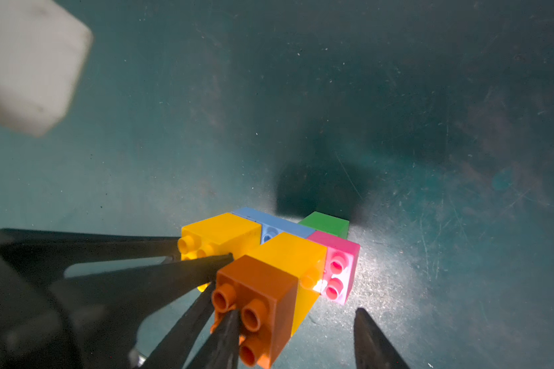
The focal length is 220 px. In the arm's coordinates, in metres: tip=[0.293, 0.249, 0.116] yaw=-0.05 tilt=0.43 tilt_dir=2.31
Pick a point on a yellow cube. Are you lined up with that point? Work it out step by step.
Yellow cube: at (289, 253)
Where the gripper would land: (291, 324)
Gap right in the picture ≈ -0.009 m
Gap up in the picture ≈ 0.020 m
Picture right, in the arm's axes = (cos(yaw), sin(yaw)) = (cos(-0.05), sin(-0.05)) = (0.999, -0.050)
Picture up, in the arm's axes = (-sin(yaw), cos(yaw)) = (0.050, 0.999)
Move = gap right × picture right + gap up × picture up = -0.009 × (0.999, -0.050) + 0.020 × (0.050, 0.999) = (-0.008, 0.020) m
Target = tip + move = (0.293, 0.249) + (-0.008, 0.020) = (0.285, 0.269) m
Length of the move = √((-0.008)² + 0.020²) = 0.022 m
Lined up (within 0.02 m)? 0.022 ≥ 0.02, so no
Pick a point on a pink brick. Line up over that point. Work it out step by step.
Pink brick: at (343, 250)
Where the gripper would land: (291, 324)
Gap right in the picture ≈ 0.017 m
Gap up in the picture ≈ 0.018 m
Picture right, in the arm's axes = (cos(yaw), sin(yaw)) = (cos(-0.05), sin(-0.05)) = (0.999, -0.050)
Picture up, in the arm's axes = (-sin(yaw), cos(yaw)) = (0.050, 0.999)
Move = gap right × picture right + gap up × picture up = 0.017 × (0.999, -0.050) + 0.018 × (0.050, 0.999) = (0.018, 0.017) m
Target = tip + move = (0.293, 0.249) + (0.018, 0.017) = (0.311, 0.266) m
Length of the move = √(0.018² + 0.017²) = 0.025 m
Lined up before the move (within 0.02 m)? 0.025 ≥ 0.02, so no
